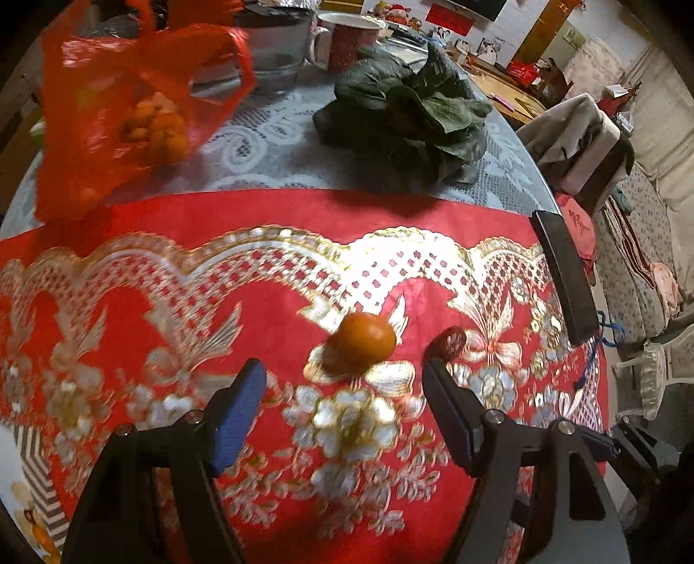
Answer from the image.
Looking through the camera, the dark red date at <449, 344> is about 16.0 centimetres away.
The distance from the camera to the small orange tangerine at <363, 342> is 13.7 centimetres.
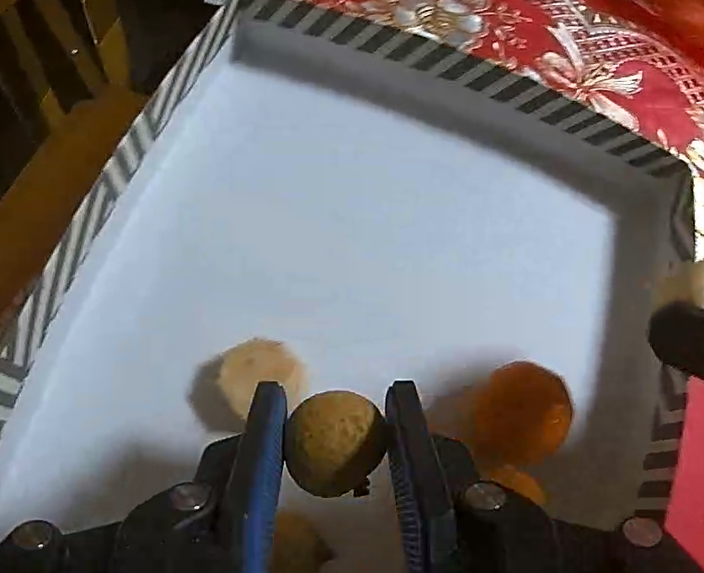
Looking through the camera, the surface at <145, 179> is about 19.0 centimetres away.
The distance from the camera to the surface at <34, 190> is 51.9 centimetres.
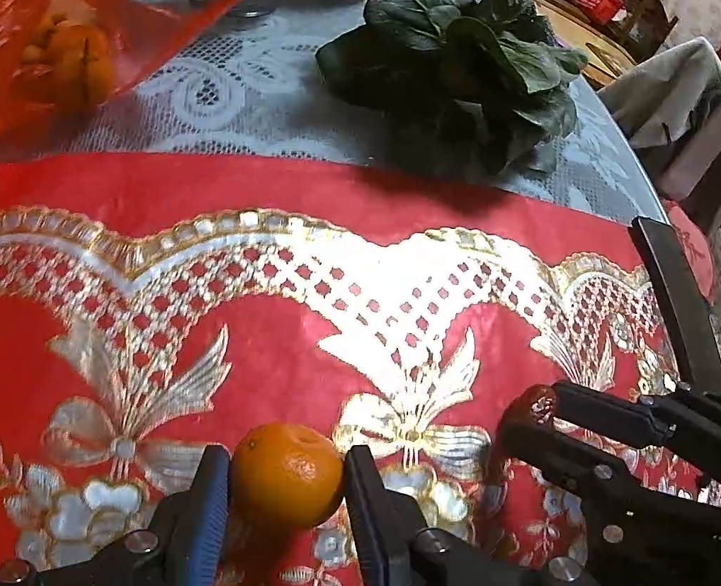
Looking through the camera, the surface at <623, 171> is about 35.5 centimetres away.
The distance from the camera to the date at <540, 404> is 17.2 centimetres.
